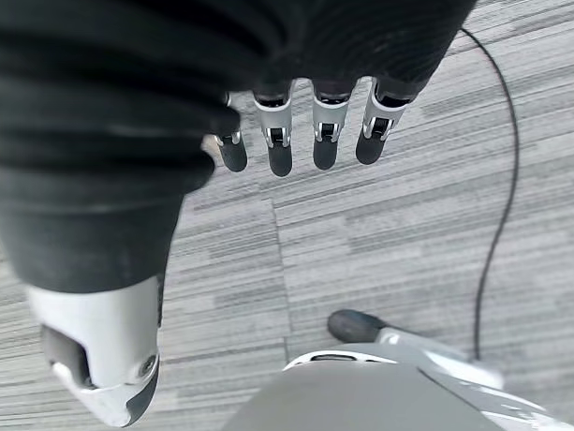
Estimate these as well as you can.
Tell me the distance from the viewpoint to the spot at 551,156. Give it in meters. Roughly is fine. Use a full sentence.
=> The depth of the spot at 551,156 is 0.55 meters.
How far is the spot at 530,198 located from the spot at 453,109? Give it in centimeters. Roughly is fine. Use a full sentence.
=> The estimated distance from the spot at 453,109 to the spot at 530,198 is 21 centimeters.
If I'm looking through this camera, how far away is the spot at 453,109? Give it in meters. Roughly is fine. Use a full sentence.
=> The camera sees the spot at 453,109 at a depth of 0.61 meters.
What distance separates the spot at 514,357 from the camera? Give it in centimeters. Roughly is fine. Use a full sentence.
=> Along the camera's viewing axis, the spot at 514,357 is 49 centimeters out.
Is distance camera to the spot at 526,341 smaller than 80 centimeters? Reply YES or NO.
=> YES
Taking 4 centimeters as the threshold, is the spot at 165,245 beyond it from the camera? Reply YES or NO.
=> YES
